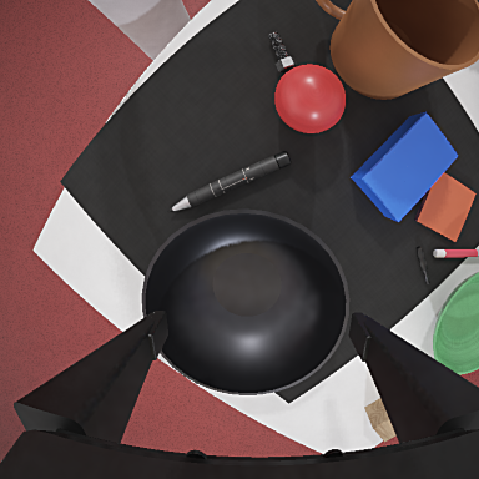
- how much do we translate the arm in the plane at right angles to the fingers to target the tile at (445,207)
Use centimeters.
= 18.8 to the right; 5.0 up
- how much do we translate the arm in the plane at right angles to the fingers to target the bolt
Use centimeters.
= 2.1 to the right; 18.2 up
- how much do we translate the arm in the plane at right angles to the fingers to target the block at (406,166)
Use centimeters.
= 12.4 to the right; 8.6 up
